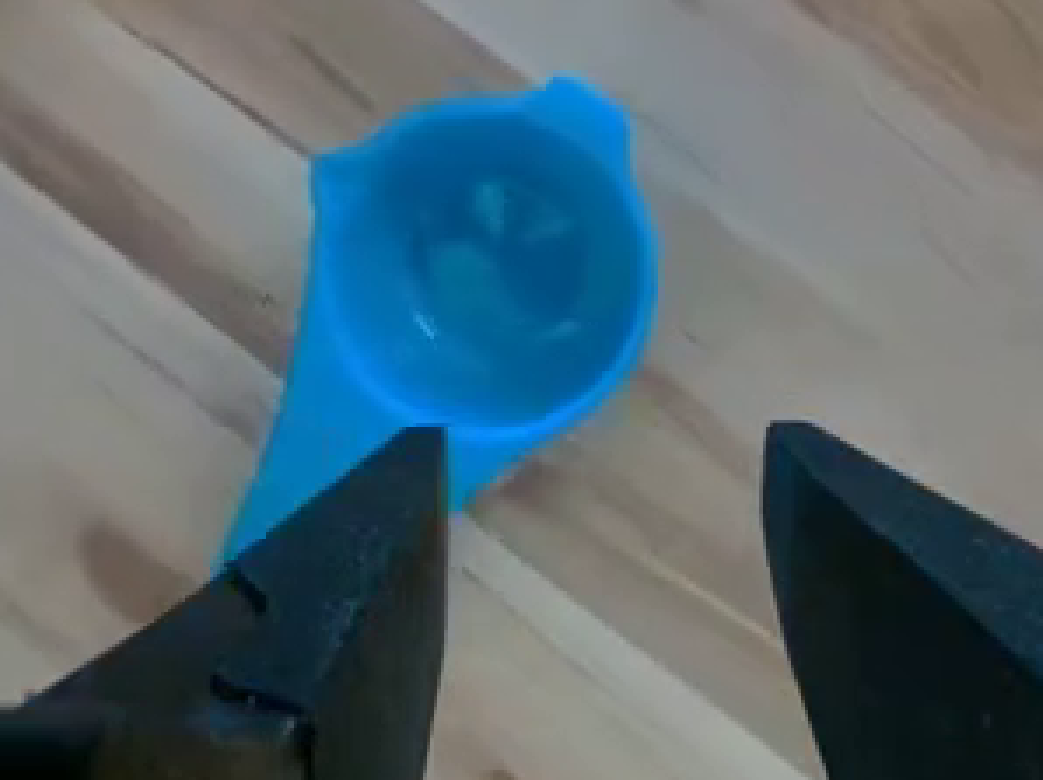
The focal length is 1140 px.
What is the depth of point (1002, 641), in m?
0.065
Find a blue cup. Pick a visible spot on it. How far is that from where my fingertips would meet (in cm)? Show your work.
Where the fingertips would meet: pixel (622, 469), depth ~ 10.9 cm
Blue cup: pixel (477, 292), depth ~ 23.5 cm
Ahead = object depth - fingertip depth = 23.5 - 10.9 = 12.6 cm
Right of the fingertips ~ -1.8 cm
Down from the fingertips ~ -1.5 cm
Total distance = sqrt(ahead**2 + right**2 + down**2) = sqrt(12.6**2 + (-1.8)**2 + (-1.5)**2) = 12.8 cm
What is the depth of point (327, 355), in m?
0.222
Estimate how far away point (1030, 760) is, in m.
0.062
